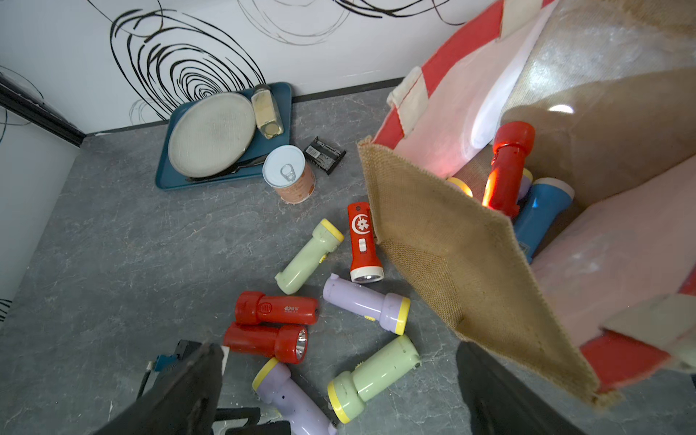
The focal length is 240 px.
**Sweeping upward from the bottom border of the picture, would the small black packet located at <322, 154> be reached after the lilac flashlight located at <351, 296>?**
Yes

**Between the claim that the small black packet located at <322, 154> is further left than the red flashlight located at <513, 142> and the claim that the red flashlight located at <513, 142> is further left than the small black packet located at <322, 154>, which is correct, the first claim or the second claim?**
The first claim

**Between the red flashlight located at <513, 142> and the lilac flashlight located at <351, 296>, which would max() with key set to pixel x return, the red flashlight located at <513, 142> or the lilac flashlight located at <351, 296>?**
The red flashlight

